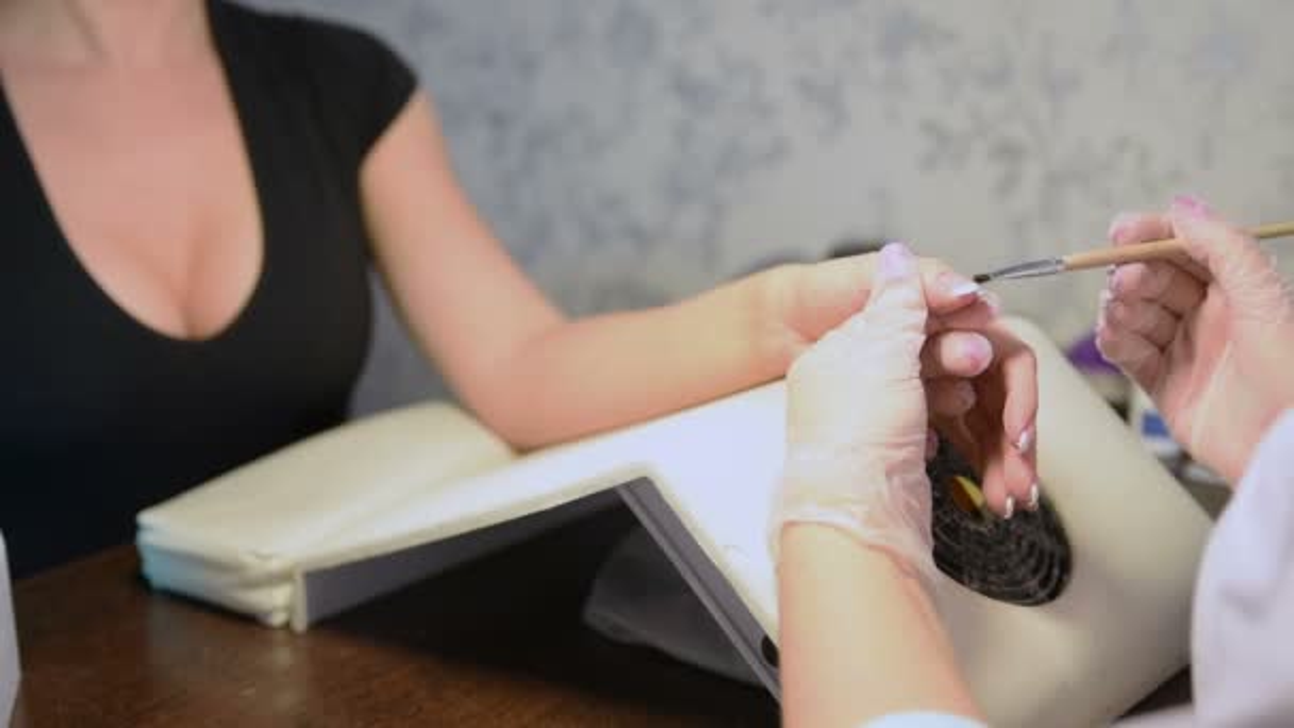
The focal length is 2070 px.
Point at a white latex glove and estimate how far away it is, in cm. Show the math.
Position in the image: (865, 426)
Opposite edges: (856, 537), (886, 247)
Apparent size = √((886 - 856)² + (537 - 247)²) = 292 px
Actual size ≈ 14.8 cm
Distance from the camera = focal length × actual size / apparent size = 2070 × 14.8 / 292 = 104.9 cm
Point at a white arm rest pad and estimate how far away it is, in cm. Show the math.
Position in the image: (309, 497)
Opposite edges: (147, 565), (484, 428)
Apparent size = √((484 - 147)² + (565 - 428)²) = 364 px
Actual size ≈ 23.1 cm
Distance from the camera = focal length × actual size / apparent size = 2070 × 23.1 / 364 = 131.4 cm
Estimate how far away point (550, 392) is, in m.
1.377
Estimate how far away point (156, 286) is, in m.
1.457
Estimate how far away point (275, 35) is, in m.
1.595
